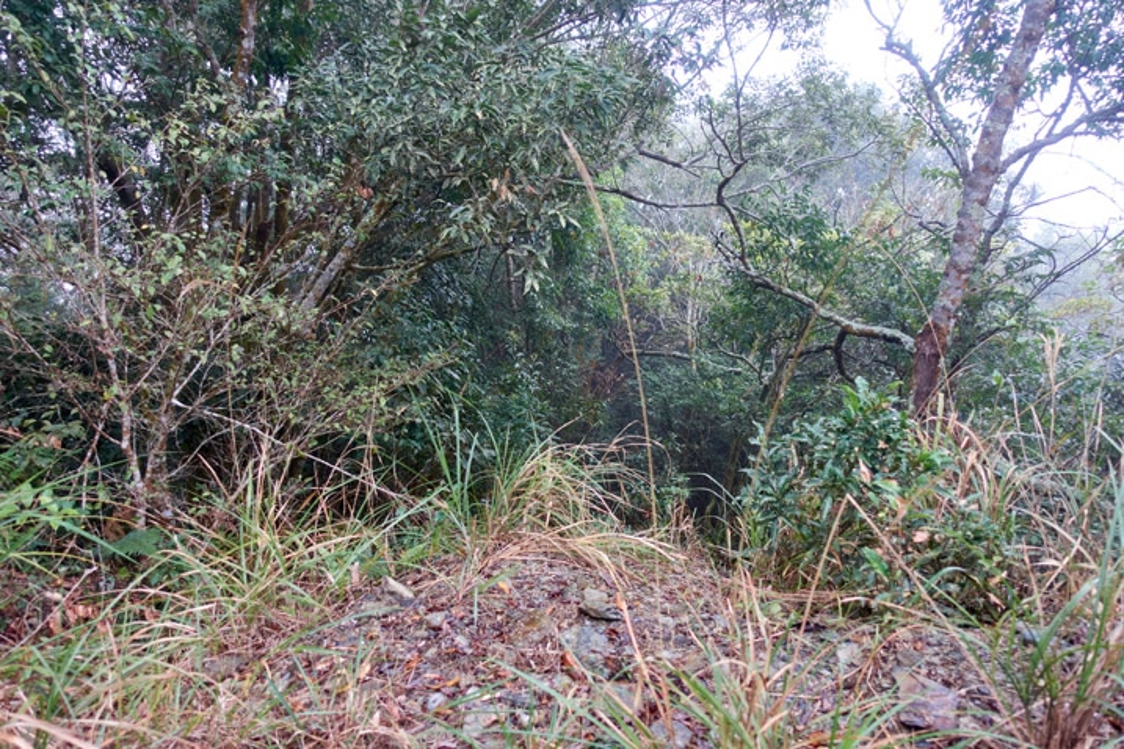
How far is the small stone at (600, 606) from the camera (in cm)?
184.7
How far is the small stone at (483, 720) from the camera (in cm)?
137.4
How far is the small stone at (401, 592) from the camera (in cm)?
193.4
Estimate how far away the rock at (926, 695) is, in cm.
131.5
